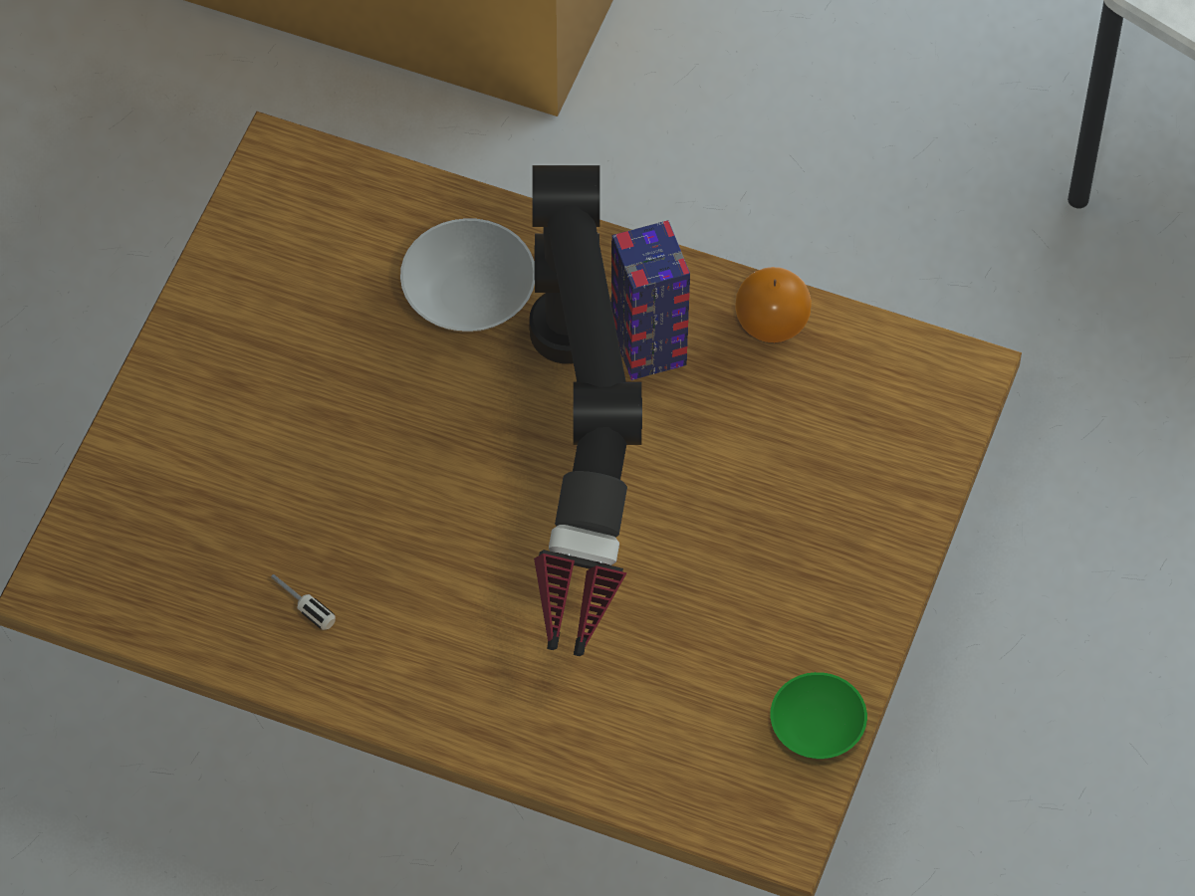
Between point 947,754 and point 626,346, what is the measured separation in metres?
0.790

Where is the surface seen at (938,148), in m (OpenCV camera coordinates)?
(0.457, -0.401, 5.265)

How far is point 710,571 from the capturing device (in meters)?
4.214

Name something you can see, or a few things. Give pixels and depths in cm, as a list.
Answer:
- screwdriver (310, 607): 416.8 cm
- bowl (468, 275): 440.8 cm

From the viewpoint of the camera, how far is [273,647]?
4.166 metres

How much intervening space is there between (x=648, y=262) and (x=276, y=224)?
0.489 m

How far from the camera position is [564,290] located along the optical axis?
403.1 centimetres

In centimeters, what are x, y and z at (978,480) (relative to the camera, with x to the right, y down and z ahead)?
(48.4, 4.1, 499.7)

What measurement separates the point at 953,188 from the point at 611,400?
137.2 centimetres

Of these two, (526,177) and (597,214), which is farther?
(526,177)

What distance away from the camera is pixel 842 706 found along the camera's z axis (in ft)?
13.527

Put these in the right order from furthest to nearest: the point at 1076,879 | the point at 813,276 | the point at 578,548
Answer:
the point at 813,276
the point at 1076,879
the point at 578,548

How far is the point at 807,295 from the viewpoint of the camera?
4329 millimetres

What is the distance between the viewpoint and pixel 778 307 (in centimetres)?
430.6

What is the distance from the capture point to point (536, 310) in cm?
434.7

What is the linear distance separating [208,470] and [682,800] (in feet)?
2.129

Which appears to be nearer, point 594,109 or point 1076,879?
point 1076,879

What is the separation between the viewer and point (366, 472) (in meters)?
4.278
